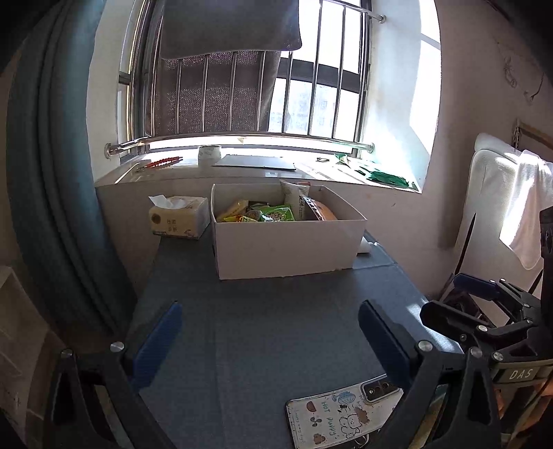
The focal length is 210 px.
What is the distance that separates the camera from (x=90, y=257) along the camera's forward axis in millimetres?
462

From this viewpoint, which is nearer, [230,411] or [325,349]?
[230,411]

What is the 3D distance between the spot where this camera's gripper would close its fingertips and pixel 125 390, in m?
0.101

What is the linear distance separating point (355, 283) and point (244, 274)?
0.723ft

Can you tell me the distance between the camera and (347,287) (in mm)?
391

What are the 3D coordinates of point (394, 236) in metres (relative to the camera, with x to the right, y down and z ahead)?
(0.497, -0.012, 0.762)

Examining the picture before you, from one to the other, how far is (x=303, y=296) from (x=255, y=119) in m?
0.837

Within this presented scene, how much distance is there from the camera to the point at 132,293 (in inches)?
27.04

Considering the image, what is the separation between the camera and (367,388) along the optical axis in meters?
0.207

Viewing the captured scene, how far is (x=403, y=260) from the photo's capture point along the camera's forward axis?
2.785 ft

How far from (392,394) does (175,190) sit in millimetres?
658

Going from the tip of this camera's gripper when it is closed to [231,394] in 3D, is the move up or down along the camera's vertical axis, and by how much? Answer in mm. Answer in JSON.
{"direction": "down", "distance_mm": 156}

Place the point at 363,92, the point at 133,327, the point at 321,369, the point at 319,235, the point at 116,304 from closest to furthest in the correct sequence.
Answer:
the point at 321,369 → the point at 133,327 → the point at 319,235 → the point at 116,304 → the point at 363,92

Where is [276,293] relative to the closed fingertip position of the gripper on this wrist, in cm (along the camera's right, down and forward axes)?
(0.7, 6.1, 23.7)

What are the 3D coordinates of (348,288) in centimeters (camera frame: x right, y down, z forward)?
(14.9, 9.6, 39.0)

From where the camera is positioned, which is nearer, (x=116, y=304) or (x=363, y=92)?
(x=116, y=304)

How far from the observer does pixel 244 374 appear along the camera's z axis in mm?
234

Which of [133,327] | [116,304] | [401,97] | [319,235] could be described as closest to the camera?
[133,327]

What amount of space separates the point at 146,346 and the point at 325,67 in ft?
3.773

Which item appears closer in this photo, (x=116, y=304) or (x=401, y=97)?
(x=116, y=304)

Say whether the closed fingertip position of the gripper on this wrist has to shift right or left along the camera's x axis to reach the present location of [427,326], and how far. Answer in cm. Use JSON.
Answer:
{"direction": "right", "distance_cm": 10.5}

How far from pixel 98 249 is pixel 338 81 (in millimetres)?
1204

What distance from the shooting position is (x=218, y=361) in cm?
24.7

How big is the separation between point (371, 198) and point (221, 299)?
576mm

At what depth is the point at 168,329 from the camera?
8.8 centimetres

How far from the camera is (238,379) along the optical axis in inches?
8.96

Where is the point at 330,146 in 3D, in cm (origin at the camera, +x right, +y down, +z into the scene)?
(33.0, -52.4, 109.7)
